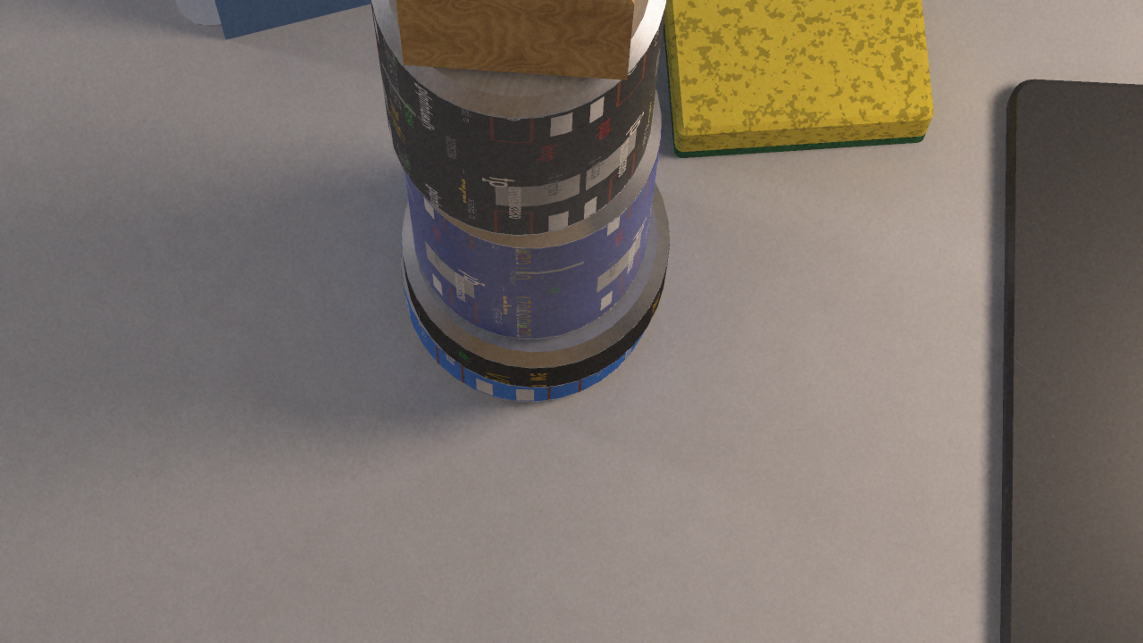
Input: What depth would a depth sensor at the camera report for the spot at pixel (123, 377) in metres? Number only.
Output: 1.02
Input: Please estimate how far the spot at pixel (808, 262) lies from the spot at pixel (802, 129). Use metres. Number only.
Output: 0.05
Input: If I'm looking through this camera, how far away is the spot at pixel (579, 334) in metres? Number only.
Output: 0.95
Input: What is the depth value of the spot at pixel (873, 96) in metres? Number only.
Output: 1.02
